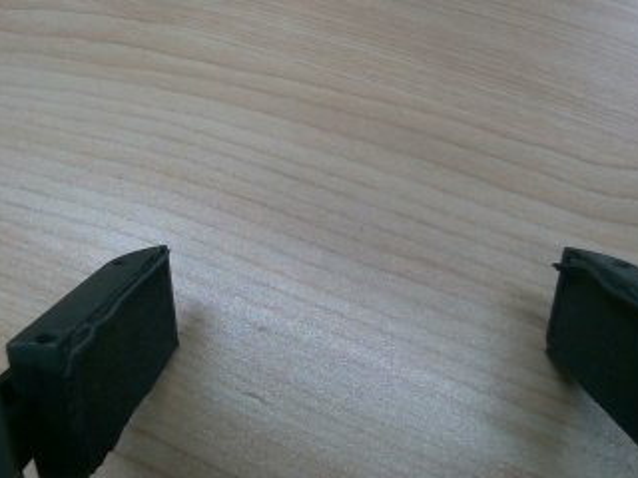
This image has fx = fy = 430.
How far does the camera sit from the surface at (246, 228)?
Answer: 11.6 centimetres
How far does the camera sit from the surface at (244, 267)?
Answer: 11.1 centimetres
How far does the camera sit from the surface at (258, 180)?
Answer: 12.2 centimetres
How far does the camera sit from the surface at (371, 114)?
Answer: 13.2 centimetres
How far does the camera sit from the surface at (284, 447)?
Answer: 9.2 centimetres
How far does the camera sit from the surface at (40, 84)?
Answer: 14.0 centimetres
